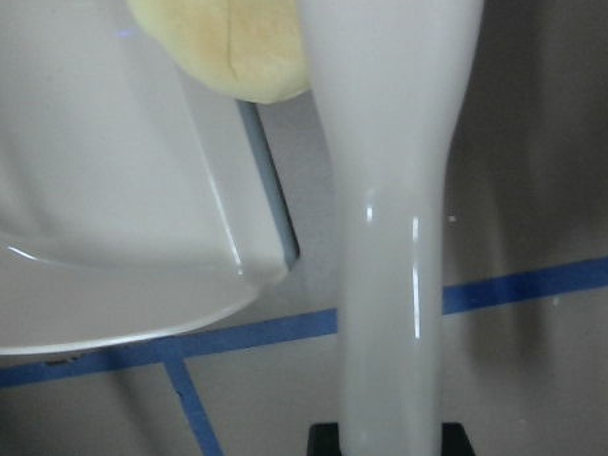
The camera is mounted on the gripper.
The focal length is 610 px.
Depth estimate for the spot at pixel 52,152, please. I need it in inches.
Approximately 9.0 in.

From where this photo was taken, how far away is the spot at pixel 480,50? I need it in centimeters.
That's 17.6 cm.

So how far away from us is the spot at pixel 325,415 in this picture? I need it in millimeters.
Approximately 237 mm.

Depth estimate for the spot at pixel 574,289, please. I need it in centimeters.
Around 19.1 cm.

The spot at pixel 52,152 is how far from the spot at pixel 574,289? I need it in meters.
Close to 0.188 m.

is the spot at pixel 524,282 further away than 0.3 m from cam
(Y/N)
N

